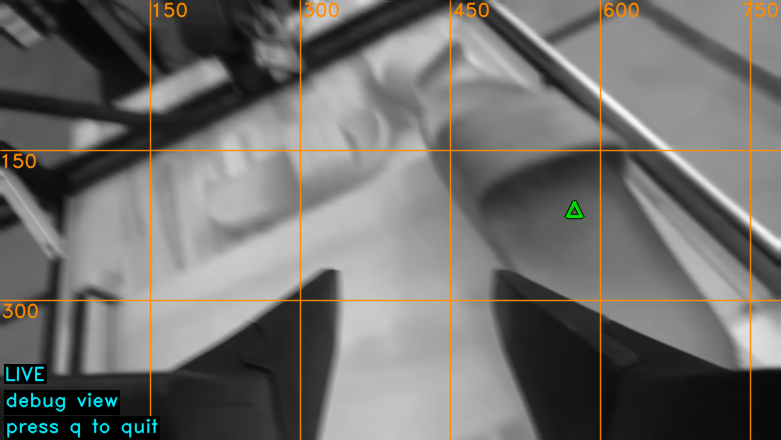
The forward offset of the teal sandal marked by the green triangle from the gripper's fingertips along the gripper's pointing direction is 141 millimeters.
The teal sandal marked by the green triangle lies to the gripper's right.
